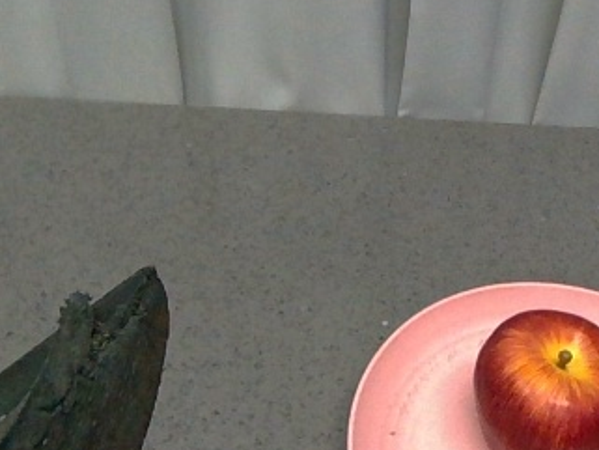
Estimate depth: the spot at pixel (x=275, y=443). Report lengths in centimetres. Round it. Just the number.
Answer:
42
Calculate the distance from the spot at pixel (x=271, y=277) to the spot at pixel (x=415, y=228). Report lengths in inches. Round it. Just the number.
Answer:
5
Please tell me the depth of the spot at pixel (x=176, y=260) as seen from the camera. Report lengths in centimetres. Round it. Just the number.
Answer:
54
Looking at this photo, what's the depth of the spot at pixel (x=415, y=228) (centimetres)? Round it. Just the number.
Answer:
56
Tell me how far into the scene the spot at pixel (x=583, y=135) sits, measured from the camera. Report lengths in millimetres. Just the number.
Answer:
660
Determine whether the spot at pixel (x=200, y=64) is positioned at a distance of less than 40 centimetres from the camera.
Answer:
No.
